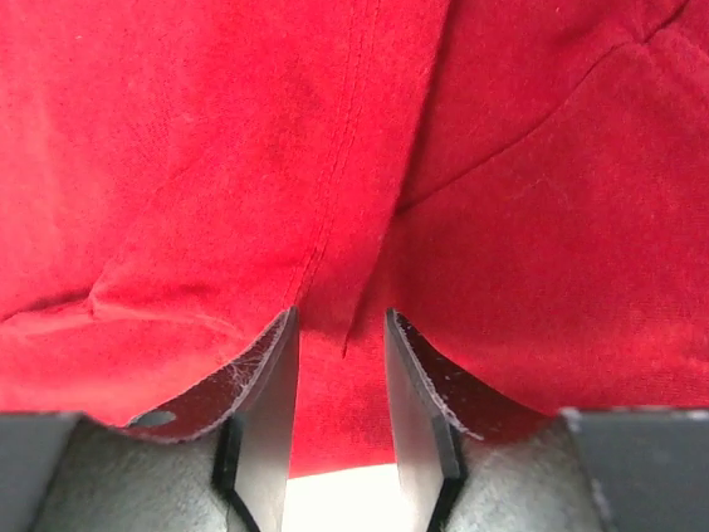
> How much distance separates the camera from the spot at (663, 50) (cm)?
9.9 cm
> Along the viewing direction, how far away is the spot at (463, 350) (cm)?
14.5 cm
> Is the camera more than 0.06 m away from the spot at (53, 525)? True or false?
False
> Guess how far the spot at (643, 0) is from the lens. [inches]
3.9 in
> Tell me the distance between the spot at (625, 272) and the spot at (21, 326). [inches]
10.6 in
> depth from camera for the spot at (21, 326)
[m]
0.246 m
